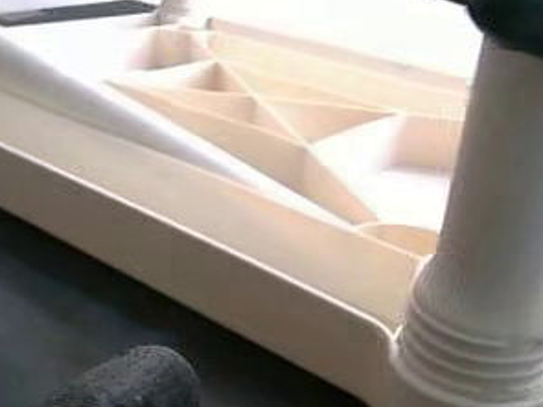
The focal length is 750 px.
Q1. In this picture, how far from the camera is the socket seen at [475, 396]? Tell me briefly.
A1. 21.0 cm, roughly.

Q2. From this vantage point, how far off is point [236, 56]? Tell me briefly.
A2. It's roughly 62.8 cm from the lens.

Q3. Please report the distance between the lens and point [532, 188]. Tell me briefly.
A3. I'd estimate 19.2 cm.

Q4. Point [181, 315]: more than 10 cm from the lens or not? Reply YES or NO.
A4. YES

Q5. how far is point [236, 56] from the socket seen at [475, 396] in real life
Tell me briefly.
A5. Just about 46.0 cm.

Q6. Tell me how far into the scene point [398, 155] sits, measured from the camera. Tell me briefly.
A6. The camera is 48.0 cm from point [398, 155].

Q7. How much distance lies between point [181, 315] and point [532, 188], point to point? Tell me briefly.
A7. ~16.1 cm

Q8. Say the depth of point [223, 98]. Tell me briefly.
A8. I'd estimate 47.4 cm.

